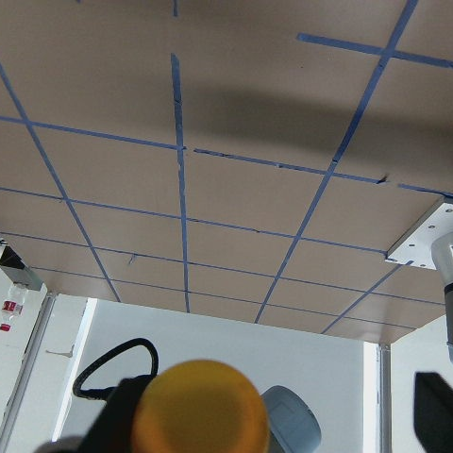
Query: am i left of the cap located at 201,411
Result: no
